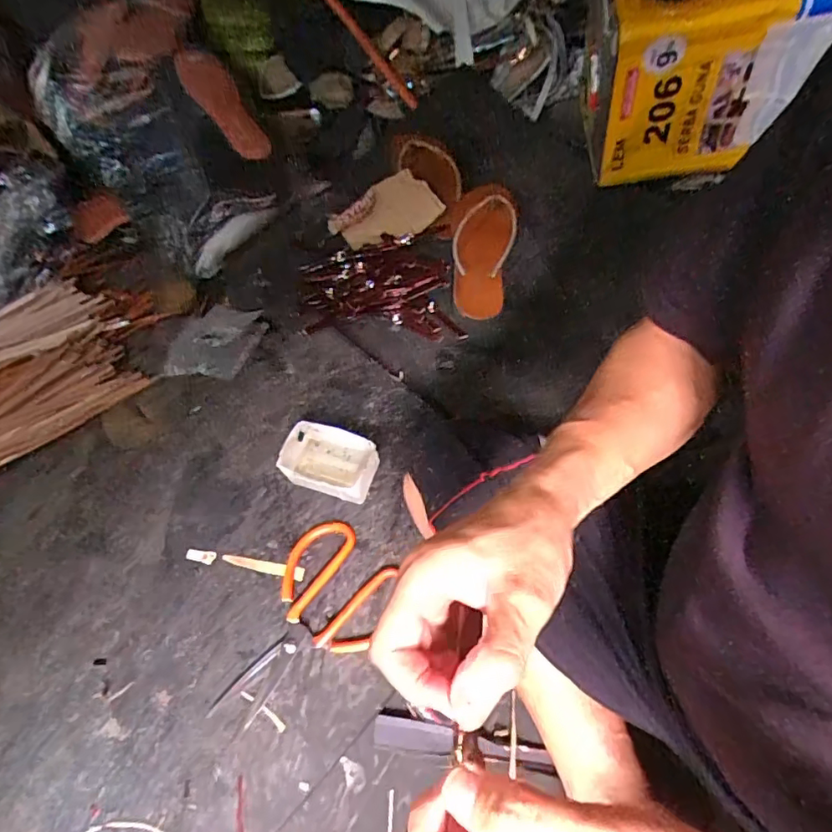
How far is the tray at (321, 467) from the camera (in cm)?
59.7
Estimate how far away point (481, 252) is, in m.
0.784
